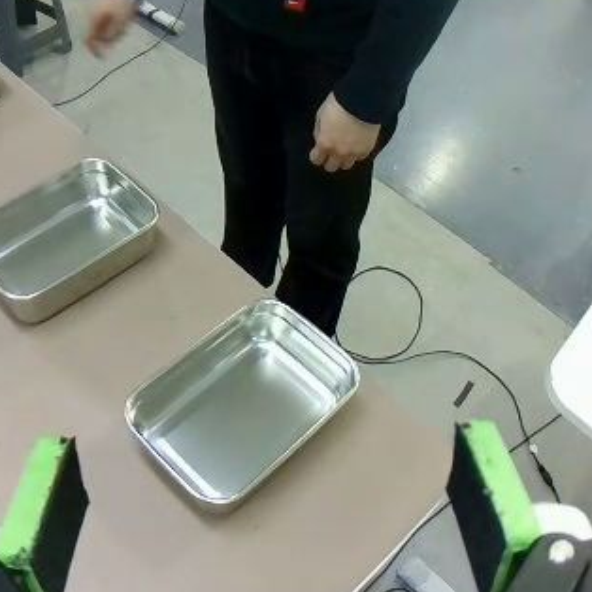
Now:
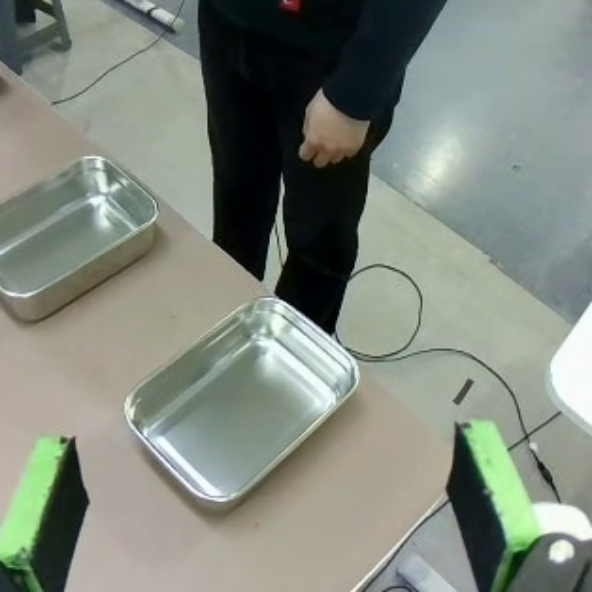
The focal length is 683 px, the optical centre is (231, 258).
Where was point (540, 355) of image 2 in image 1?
[539, 357]
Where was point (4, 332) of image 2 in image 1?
[5, 334]
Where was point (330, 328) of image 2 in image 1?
[331, 331]
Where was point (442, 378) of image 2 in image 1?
[442, 380]
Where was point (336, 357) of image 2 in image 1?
[336, 359]
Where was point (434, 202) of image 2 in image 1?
[434, 204]
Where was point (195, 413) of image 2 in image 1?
[195, 415]
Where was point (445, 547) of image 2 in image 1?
[446, 550]
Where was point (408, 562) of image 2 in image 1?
[408, 565]
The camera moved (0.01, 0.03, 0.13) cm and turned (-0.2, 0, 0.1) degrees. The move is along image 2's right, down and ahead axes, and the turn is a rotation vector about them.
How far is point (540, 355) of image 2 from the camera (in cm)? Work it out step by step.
Match in image 1: (539, 357)
Lens distortion: too large to triangulate
Estimated depth ≈ 167.8 cm
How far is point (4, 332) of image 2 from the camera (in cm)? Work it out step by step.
Match in image 1: (5, 334)
Lens distortion: too large to triangulate
Estimated depth ≈ 64.4 cm
